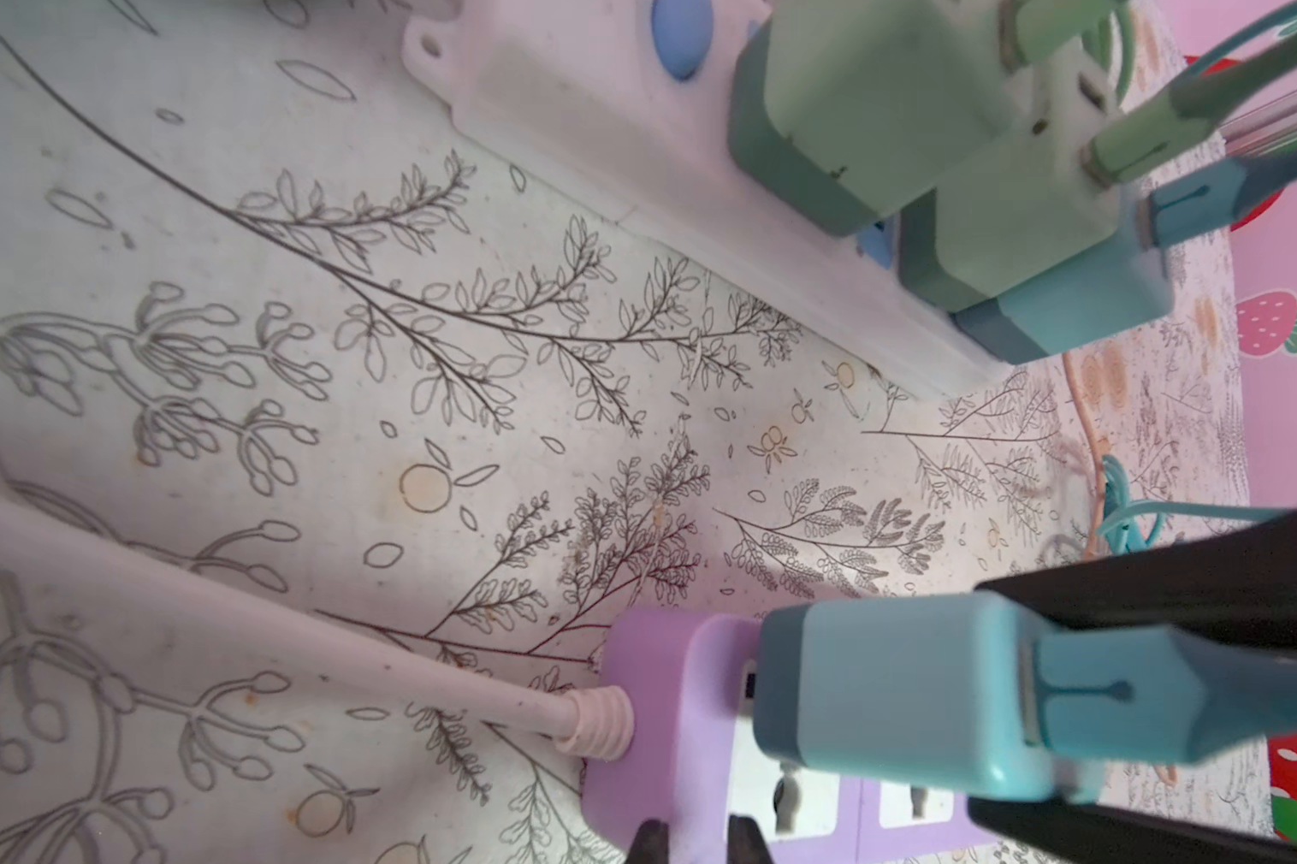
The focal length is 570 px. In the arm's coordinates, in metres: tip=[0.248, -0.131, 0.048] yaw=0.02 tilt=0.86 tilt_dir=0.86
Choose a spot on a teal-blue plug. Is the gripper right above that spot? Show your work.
Teal-blue plug: at (899, 693)
Going straight down, the gripper lands at: (706, 838)
Offset right in the image ≈ 0.009 m
Offset up in the image ≈ 0.025 m
Image right, in the arm's axes = (cos(yaw), sin(yaw)) = (cos(0.02), sin(0.02)) = (1.000, 0.020)
Image up, in the arm's axes = (-sin(yaw), cos(yaw)) = (-0.020, 1.000)
Move = offset right × image right + offset up × image up = 0.009 × (1.000, 0.020) + 0.025 × (-0.020, 1.000) = (0.008, 0.025) m
New position = tip + move = (0.248, -0.131) + (0.008, 0.025) = (0.256, -0.106) m
Length of the move = √(0.008² + 0.025²) = 0.026 m
Lined up (within 0.02 m)? 0.026 ≥ 0.02, so no
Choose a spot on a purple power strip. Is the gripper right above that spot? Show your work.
Purple power strip: at (670, 693)
Going straight down, the gripper lands at: (706, 838)
Offset right in the image ≈ -0.004 m
Offset up in the image ≈ 0.022 m
Image right, in the arm's axes = (cos(yaw), sin(yaw)) = (cos(0.02), sin(0.02)) = (1.000, 0.020)
Image up, in the arm's axes = (-sin(yaw), cos(yaw)) = (-0.020, 1.000)
Move = offset right × image right + offset up × image up = -0.004 × (1.000, 0.020) + 0.022 × (-0.020, 1.000) = (-0.004, 0.022) m
New position = tip + move = (0.248, -0.131) + (-0.004, 0.022) = (0.244, -0.109) m
Length of the move = √((-0.004)² + 0.022²) = 0.022 m
Lined up (within 0.02 m)? 0.022 ≥ 0.02, so no
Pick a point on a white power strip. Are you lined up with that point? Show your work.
White power strip: at (596, 158)
Going straight down, the gripper lands at: (706, 838)
Offset right in the image ≈ -0.015 m
Offset up in the image ≈ 0.119 m
Image right, in the arm's axes = (cos(yaw), sin(yaw)) = (cos(0.02), sin(0.02)) = (1.000, 0.020)
Image up, in the arm's axes = (-sin(yaw), cos(yaw)) = (-0.020, 1.000)
Move = offset right × image right + offset up × image up = -0.015 × (1.000, 0.020) + 0.119 × (-0.020, 1.000) = (-0.017, 0.119) m
New position = tip + move = (0.248, -0.131) + (-0.017, 0.119) = (0.231, -0.012) m
Length of the move = √((-0.017)² + 0.119²) = 0.120 m
Lined up (within 0.02 m)? 0.120 ≥ 0.02, so no
